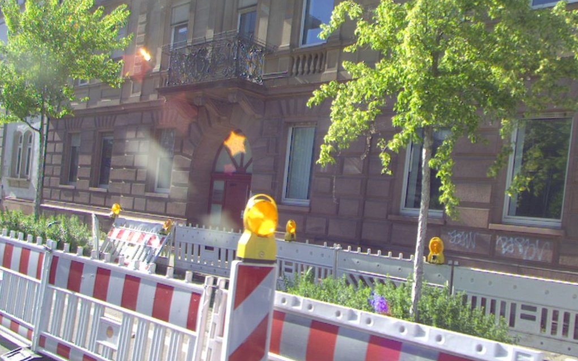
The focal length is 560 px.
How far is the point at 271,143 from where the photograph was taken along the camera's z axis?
13.7 meters

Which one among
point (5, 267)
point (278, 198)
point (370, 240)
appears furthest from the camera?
point (278, 198)

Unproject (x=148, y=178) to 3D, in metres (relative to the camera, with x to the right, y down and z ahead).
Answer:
(-4.31, -0.04, 17.24)

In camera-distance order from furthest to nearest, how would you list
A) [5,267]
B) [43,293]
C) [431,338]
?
[431,338] → [5,267] → [43,293]

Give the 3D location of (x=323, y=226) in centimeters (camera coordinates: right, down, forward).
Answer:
(75, 100, 1232)

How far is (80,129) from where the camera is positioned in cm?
2073

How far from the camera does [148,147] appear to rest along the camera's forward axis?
1733cm

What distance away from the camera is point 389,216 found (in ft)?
36.9

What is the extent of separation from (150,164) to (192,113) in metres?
2.60

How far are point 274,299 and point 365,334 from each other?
3.22m

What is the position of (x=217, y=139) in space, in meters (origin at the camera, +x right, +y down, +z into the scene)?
(-2.02, -1.11, 15.88)

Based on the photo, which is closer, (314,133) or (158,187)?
(314,133)

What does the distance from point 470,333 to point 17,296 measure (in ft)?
16.2

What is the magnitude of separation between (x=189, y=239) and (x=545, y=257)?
699 centimetres

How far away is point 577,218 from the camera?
29.4 feet

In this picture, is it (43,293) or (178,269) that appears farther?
(178,269)

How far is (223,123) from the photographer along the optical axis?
15017 millimetres

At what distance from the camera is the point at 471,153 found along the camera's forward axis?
10298 millimetres

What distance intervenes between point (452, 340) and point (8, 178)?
24.1 m

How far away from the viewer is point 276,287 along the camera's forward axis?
10.7 feet

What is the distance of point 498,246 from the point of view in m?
9.73

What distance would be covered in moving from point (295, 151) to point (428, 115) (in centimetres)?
795

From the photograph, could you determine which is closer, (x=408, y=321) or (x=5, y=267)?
(x=5, y=267)
